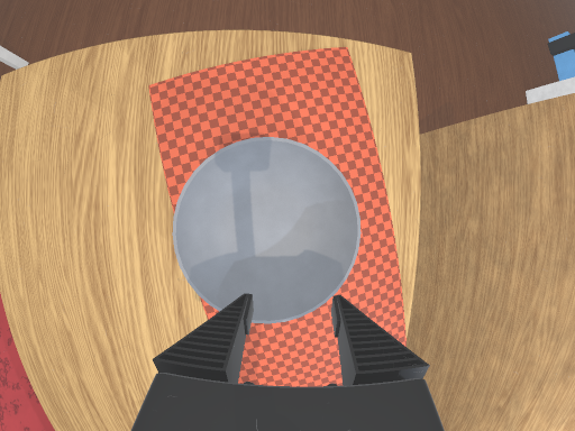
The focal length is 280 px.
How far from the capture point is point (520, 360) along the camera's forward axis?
1.204 feet

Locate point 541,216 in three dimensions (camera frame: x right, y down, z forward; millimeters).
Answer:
(480, 1, 362)

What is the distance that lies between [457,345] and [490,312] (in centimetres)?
15.5

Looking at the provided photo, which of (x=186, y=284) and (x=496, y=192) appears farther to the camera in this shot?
(x=496, y=192)

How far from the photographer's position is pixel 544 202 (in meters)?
0.356

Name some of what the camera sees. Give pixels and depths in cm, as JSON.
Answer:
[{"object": "bowl", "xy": [266, 228], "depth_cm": 26.4}]

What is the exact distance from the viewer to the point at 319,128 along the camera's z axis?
0.875ft

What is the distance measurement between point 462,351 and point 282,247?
2.079 feet

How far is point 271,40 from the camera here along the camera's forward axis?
25.3 centimetres

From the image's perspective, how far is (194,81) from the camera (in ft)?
0.802

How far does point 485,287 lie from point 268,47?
645mm

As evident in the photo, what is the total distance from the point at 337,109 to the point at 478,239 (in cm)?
51.6

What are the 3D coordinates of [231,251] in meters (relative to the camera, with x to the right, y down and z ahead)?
(-0.054, 0.035, 0.260)

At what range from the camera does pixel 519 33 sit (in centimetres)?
110.6

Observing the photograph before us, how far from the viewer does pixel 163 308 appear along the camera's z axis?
0.260 m

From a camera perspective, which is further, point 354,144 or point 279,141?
point 354,144

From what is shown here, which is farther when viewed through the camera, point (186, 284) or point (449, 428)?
point (449, 428)

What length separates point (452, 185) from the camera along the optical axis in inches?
25.25
